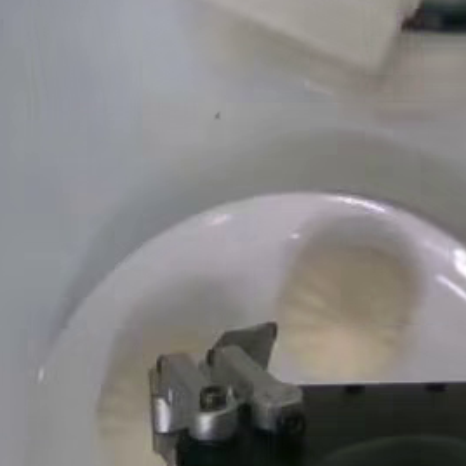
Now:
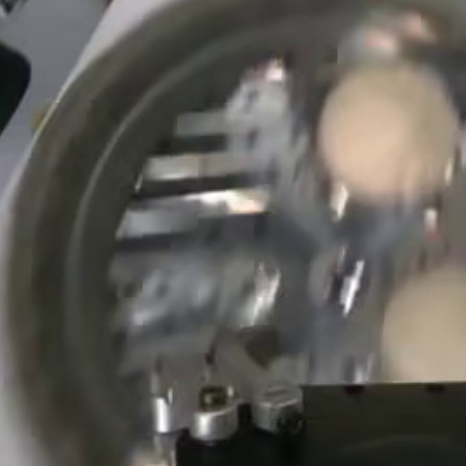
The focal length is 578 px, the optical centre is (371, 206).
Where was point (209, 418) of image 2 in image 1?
on the gripper
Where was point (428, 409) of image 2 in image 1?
on the gripper
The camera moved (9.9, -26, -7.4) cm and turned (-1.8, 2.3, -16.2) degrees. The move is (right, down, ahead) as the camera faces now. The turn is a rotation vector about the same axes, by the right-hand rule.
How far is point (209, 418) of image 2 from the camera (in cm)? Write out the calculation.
Match in image 1: it moves with the camera, so can't triangulate
Depth by eye ~ 13.5 cm
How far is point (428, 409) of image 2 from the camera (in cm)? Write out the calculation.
Match in image 1: it moves with the camera, so can't triangulate
Depth by eye ~ 15.0 cm
